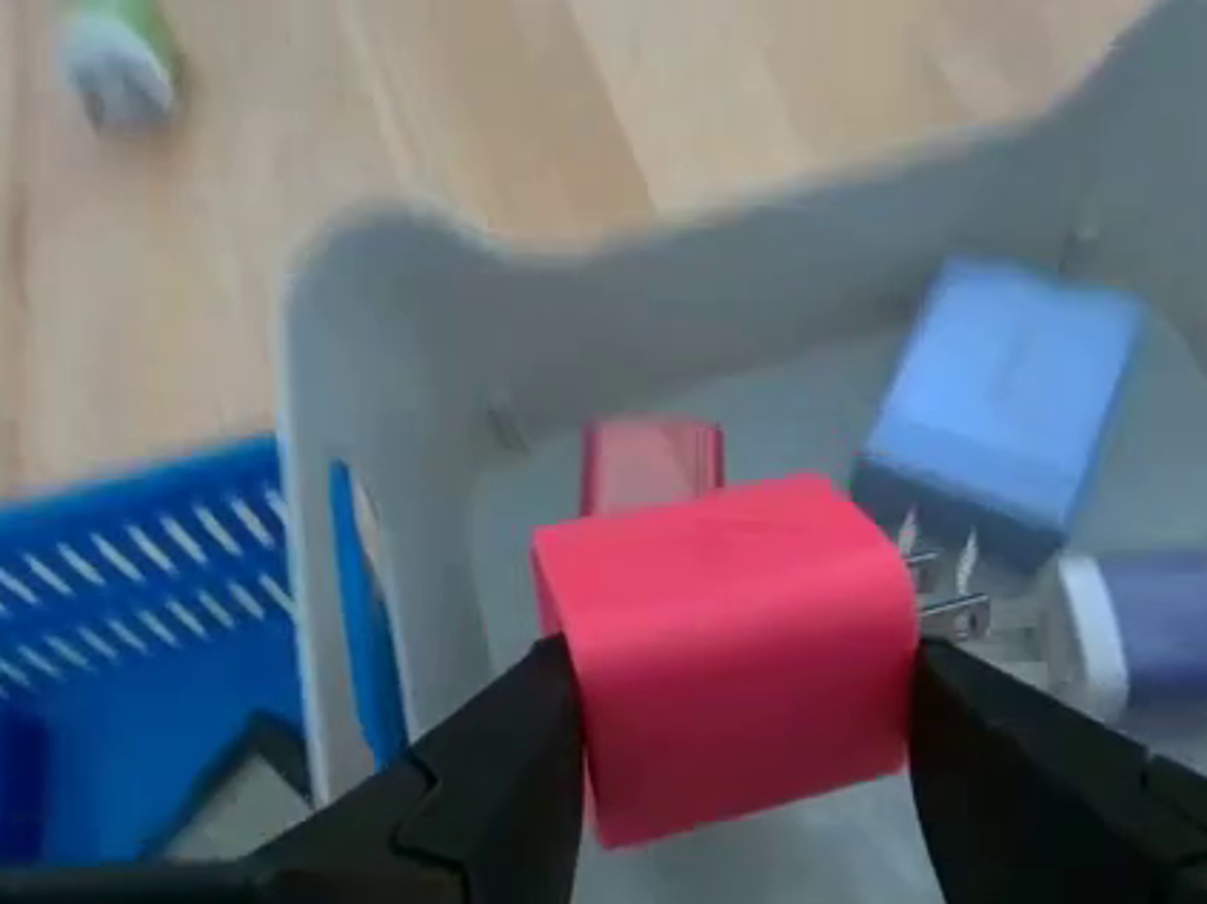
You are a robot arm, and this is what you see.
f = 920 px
Vertical direction of the red block near (x=726, y=597) from the light-blue cube near (x=980, y=452) in the frame: down
The red block near (x=726, y=597), when compared with the light-blue cube near (x=980, y=452) in the photo, sits on the left.
Distance to the camera of the light-blue cube near (x=980, y=452), compared with the red block near (x=726, y=597): farther.
